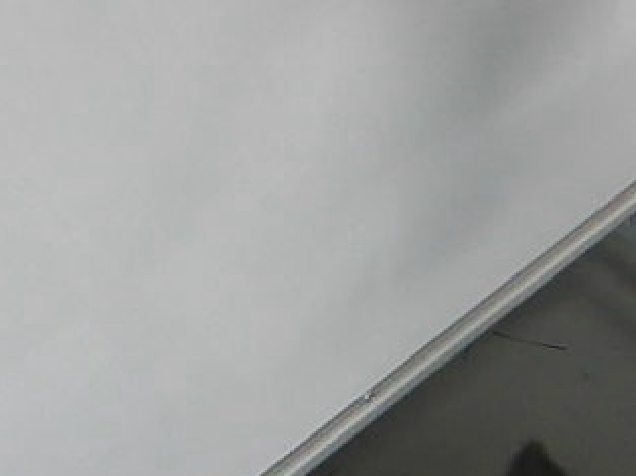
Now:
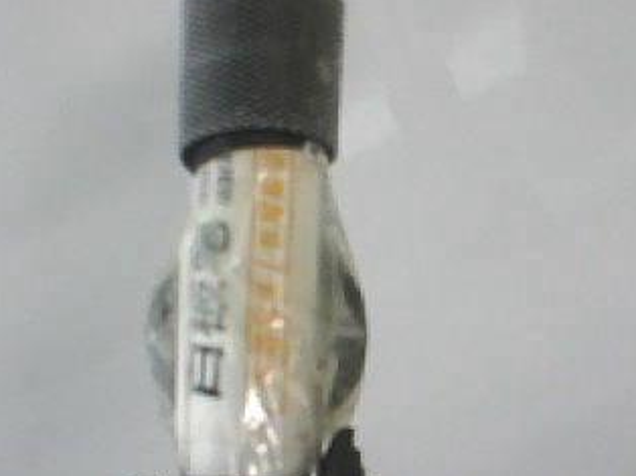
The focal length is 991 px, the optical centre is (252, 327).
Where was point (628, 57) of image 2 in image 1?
[111, 119]
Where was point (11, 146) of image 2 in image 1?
out of view
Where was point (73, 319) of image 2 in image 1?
out of view
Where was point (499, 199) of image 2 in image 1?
[60, 221]
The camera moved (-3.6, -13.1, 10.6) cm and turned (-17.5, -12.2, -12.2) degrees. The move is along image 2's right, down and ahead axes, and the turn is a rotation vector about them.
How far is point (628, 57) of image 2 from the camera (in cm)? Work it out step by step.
Same point in image 1: (111, 119)
Lens distortion: small
Corrected for the turn = (111, 119) rotated by (17.5, 12.2, 12.2) degrees = (407, -234)
Parallax in y = -234 - 57 = -291 px
Pixels from centre = -234 - 327 = -561 px
Depth = (focal length · move down - pixels from centre · move ahead) / parallax = (991 · (-13.1) - (-561) · 10.6) / (-291) = (-12982.1 - (-5946.6)) / (-291) = -7035.5 / (-291) = 24.2 cm
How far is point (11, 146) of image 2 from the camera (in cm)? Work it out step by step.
Same point in image 1: out of view, so can't triangulate
Depth ≈ 21.0 cm
